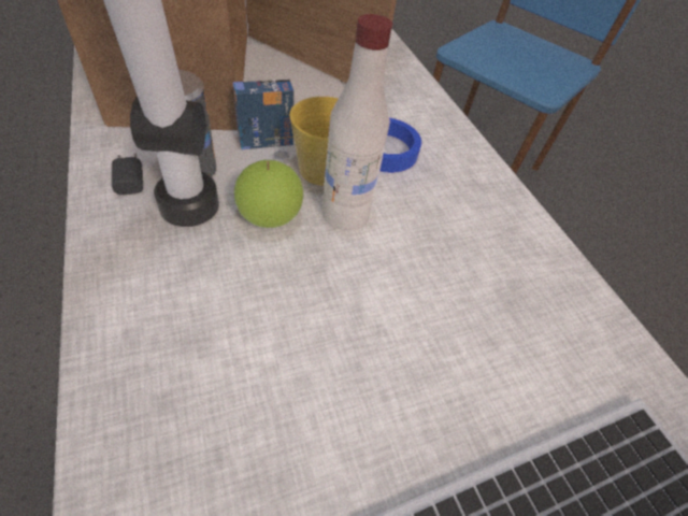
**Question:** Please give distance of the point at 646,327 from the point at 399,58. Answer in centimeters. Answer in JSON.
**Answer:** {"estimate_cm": 119.3}

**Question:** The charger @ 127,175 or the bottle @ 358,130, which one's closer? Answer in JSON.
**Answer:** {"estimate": "bottle"}

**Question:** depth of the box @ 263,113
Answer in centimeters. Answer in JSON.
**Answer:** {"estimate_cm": 56.2}

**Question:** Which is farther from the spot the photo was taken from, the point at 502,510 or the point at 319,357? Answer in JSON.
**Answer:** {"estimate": "point at 319,357"}

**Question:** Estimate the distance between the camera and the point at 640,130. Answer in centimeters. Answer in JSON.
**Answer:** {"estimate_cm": 212.2}

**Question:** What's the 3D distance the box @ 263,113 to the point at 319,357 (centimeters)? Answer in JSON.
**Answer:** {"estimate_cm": 32.8}

